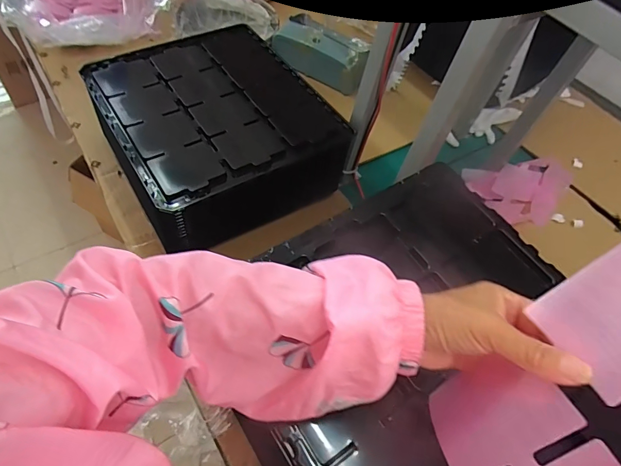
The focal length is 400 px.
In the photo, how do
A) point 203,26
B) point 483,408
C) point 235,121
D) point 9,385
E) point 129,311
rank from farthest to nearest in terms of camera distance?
point 203,26 → point 235,121 → point 483,408 → point 129,311 → point 9,385

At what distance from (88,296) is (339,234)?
0.869 feet

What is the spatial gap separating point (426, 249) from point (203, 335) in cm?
26.7

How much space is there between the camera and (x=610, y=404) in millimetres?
253

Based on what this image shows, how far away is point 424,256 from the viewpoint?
17.21 inches

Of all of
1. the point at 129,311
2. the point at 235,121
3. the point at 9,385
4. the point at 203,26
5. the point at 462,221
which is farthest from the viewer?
the point at 203,26

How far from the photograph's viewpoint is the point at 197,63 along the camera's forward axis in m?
0.738

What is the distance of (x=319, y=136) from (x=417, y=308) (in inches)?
17.20

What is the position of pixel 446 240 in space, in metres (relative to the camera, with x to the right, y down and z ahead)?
(0.147, 0.008, 0.452)

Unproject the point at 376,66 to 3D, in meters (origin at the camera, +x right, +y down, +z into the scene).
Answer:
(0.099, -0.252, 0.620)

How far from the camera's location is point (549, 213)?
861mm

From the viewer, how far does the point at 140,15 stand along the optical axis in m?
1.032

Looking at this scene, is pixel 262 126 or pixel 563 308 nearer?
pixel 563 308

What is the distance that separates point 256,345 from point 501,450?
0.566 feet

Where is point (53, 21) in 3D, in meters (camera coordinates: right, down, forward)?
(-0.640, -0.525, 0.950)

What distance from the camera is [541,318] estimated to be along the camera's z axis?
0.279 meters

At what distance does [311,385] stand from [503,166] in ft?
2.572

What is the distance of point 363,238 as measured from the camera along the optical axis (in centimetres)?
43.5

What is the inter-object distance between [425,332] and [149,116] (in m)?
0.567

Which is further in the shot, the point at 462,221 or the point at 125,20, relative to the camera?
the point at 125,20

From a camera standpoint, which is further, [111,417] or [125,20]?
[125,20]

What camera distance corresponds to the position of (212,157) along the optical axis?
1.995ft

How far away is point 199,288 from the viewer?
26.4 cm
